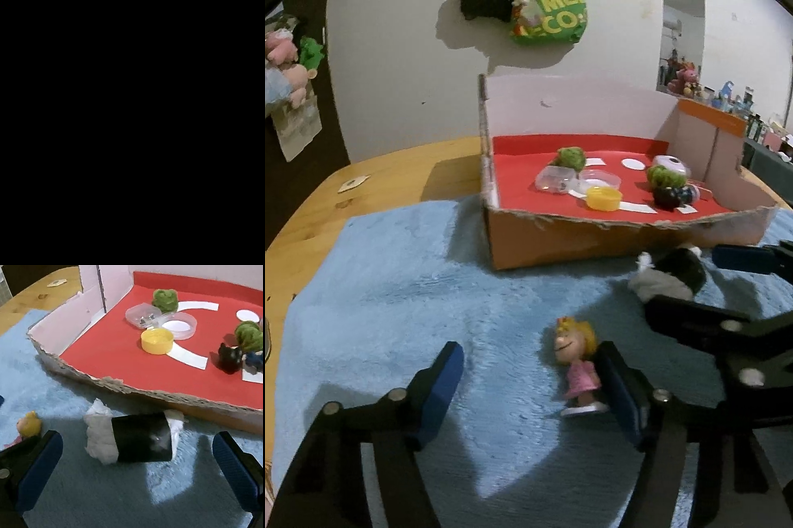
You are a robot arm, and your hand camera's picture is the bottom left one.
Planning a pinch grasp on the yellow cap @ (157,341): how wide is it? No need to be exact. Don't use digits.
Answer:
Three centimetres.
